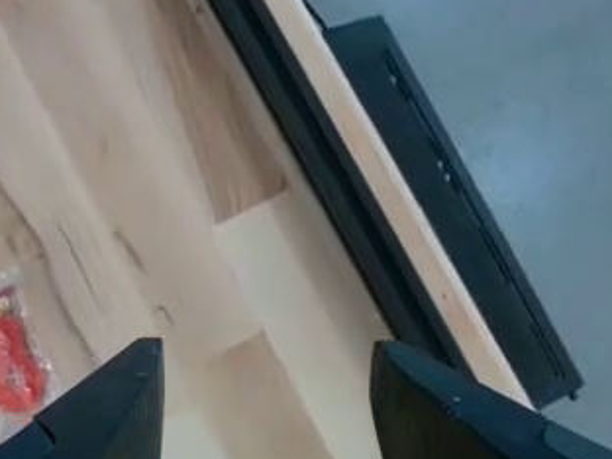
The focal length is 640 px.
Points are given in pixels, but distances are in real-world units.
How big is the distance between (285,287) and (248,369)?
0.140ft

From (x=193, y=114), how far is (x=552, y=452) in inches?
10.48

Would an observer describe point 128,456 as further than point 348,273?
No

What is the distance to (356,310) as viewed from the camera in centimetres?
30.8

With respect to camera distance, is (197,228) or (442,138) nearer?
(197,228)

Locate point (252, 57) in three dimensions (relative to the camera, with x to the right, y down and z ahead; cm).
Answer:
(-2.7, -8.3, 31.4)

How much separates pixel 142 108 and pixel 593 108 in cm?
120.1

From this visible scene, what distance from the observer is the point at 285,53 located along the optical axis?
0.310 m

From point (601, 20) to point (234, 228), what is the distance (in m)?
1.279

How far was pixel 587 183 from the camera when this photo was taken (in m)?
1.288

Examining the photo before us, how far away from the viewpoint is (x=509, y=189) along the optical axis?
1.254 m

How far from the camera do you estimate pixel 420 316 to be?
0.302m

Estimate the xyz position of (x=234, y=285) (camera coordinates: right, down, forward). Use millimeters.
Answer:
(-35, 27, 300)

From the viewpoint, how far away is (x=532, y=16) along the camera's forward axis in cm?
132.8

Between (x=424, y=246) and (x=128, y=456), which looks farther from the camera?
(x=424, y=246)

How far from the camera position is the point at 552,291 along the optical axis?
4.052 feet

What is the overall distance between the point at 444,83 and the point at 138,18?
1026 mm

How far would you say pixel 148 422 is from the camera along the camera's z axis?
0.271 ft

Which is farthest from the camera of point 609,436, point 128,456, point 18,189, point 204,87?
point 609,436

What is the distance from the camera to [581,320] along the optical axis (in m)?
1.236

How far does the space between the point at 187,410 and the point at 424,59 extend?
1.096 meters

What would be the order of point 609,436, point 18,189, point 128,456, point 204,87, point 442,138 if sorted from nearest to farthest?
point 128,456
point 18,189
point 204,87
point 442,138
point 609,436

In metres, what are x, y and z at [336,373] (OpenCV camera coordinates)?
(0.013, 0.068, 0.301)
